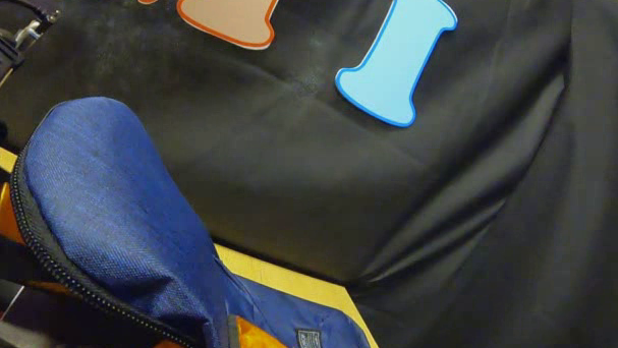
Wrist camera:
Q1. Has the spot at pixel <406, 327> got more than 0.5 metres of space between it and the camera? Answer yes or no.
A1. Yes

